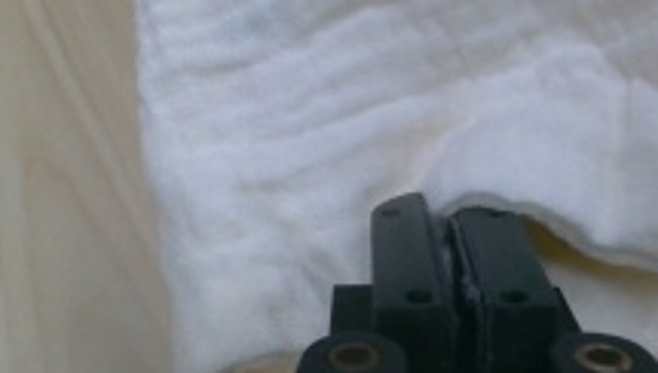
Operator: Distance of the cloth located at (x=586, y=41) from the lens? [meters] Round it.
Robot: 0.12 m.
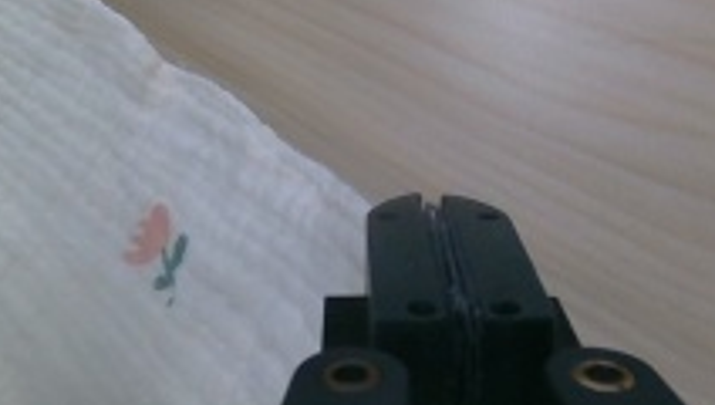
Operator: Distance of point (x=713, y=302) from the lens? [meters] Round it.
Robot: 0.17 m.
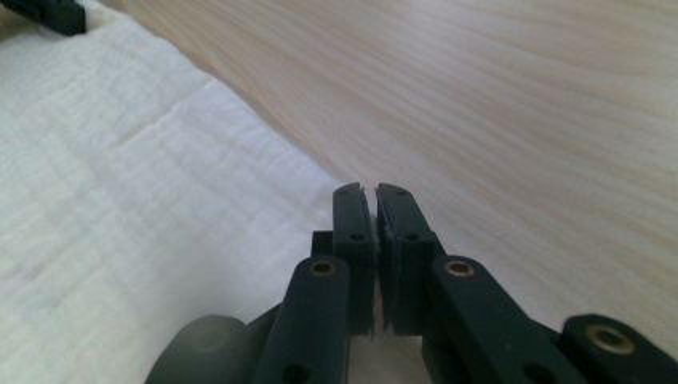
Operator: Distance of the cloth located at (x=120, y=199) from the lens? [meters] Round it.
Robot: 0.15 m.
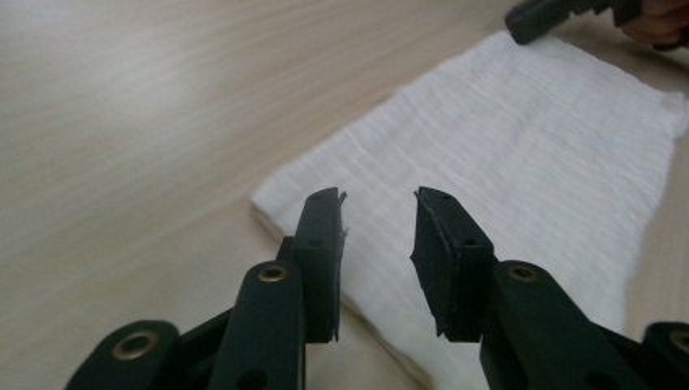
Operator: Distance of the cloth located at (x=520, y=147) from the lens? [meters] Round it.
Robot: 0.21 m.
